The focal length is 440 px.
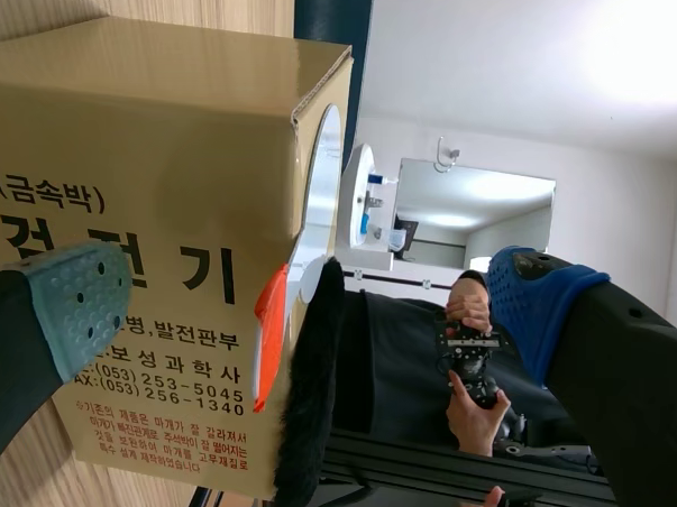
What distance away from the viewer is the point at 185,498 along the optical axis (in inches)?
14.37

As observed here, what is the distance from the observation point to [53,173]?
0.118 meters

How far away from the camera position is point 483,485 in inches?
29.47

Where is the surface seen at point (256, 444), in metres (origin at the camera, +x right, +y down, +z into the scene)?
(-0.031, 0.074, 0.170)

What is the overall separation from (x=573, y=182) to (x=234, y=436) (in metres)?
2.653

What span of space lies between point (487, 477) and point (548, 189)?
2.107 meters

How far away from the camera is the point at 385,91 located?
223.1 centimetres

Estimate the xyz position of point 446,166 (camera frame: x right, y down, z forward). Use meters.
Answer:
(0.626, -0.505, 2.531)

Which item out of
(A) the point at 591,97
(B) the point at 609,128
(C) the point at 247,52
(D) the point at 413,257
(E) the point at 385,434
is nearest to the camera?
(C) the point at 247,52

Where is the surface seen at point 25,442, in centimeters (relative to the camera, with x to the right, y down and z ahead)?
(-12.3, 7.4, 17.4)

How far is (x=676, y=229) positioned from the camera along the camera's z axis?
90.10 inches

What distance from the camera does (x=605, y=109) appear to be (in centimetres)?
196.2

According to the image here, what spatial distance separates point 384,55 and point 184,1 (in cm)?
182.9

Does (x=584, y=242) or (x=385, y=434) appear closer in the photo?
(x=385, y=434)

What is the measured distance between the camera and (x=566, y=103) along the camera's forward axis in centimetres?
198.5

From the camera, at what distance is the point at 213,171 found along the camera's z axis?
110 millimetres

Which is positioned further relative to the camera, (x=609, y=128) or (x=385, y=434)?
(x=609, y=128)

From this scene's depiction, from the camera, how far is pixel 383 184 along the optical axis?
2464 mm

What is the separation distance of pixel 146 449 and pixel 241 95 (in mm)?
156

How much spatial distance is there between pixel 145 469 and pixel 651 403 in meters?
0.201

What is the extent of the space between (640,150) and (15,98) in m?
2.828

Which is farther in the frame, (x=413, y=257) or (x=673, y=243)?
(x=413, y=257)

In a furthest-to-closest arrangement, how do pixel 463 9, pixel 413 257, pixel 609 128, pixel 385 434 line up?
1. pixel 413 257
2. pixel 609 128
3. pixel 463 9
4. pixel 385 434
